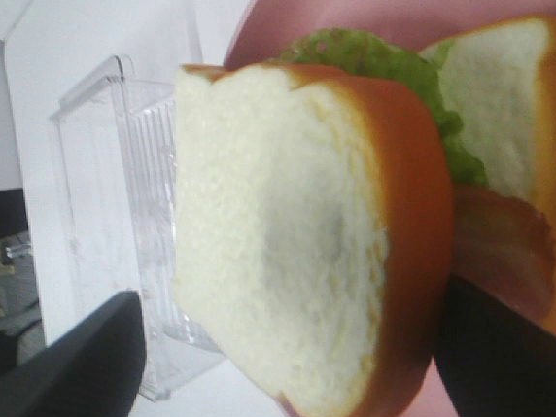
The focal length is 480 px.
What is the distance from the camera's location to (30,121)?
0.58 metres

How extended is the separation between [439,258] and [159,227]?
0.22m

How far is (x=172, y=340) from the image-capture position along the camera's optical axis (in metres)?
0.29

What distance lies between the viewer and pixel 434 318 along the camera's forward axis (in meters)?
0.11

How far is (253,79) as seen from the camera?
0.13m

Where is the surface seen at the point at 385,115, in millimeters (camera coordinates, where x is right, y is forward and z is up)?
(23, 104, 20)

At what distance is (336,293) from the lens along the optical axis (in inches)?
4.40

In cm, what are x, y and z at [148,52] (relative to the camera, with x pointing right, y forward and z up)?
(-9.0, 33.4, 10.7)

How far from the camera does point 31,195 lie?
62.8cm

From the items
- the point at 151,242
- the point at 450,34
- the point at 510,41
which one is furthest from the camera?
the point at 151,242

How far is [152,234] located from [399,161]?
0.20 m

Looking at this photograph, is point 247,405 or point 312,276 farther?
point 247,405

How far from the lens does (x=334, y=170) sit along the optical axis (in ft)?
0.36

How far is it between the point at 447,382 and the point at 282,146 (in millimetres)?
67

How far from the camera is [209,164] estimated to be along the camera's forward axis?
0.15m

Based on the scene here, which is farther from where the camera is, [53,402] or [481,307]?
[481,307]

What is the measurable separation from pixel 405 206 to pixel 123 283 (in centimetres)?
33.9

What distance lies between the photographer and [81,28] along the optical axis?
16.48 inches

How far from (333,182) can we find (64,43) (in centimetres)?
43.2

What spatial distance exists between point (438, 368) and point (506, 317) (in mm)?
26

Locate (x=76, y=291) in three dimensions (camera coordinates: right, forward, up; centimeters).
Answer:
(-14.9, 36.5, -6.1)

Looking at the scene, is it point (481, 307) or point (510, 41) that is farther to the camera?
point (510, 41)

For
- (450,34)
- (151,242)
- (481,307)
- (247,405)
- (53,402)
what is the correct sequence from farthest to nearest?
(247,405), (151,242), (450,34), (481,307), (53,402)
